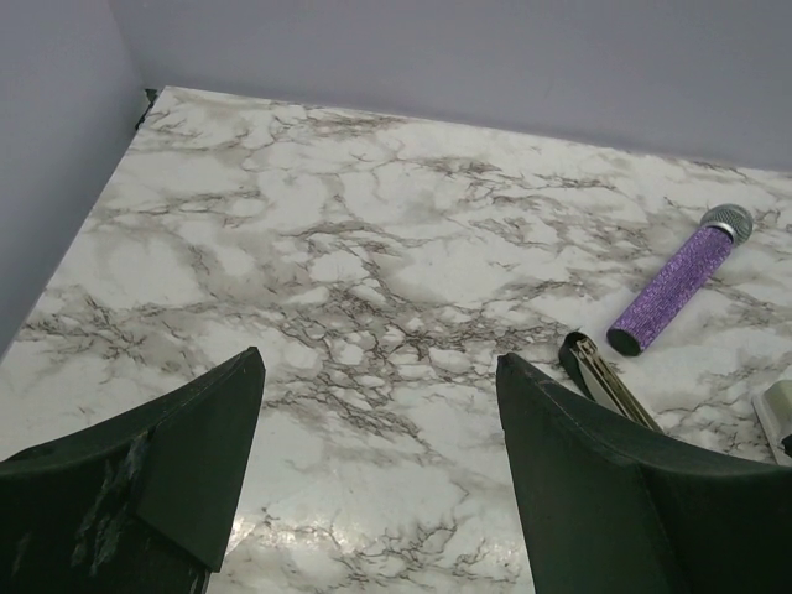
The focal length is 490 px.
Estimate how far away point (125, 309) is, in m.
0.443
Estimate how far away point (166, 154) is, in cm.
55.6
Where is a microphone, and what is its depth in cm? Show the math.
Location: (727, 225)
Edge pixels: (664, 265), (694, 292)
Apparent span = √((694 - 664)² + (292 - 265)²) = 40 px
Actual span ≈ 3.9 cm
Distance = focal length × actual span / apparent span = 490 × 3.9 / 40 = 47.8 cm
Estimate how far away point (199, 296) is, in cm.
45.9
